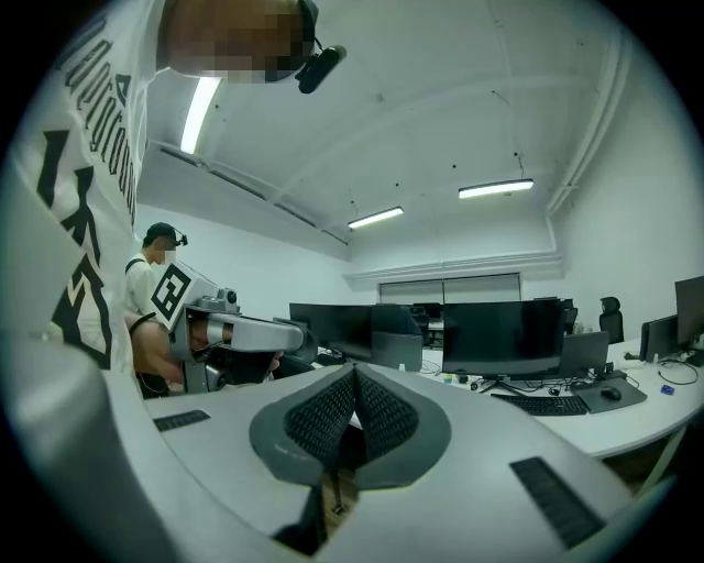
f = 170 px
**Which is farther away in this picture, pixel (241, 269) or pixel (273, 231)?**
pixel (273, 231)

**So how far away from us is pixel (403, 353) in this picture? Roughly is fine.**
107 cm

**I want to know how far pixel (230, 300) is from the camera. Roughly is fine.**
20 cm

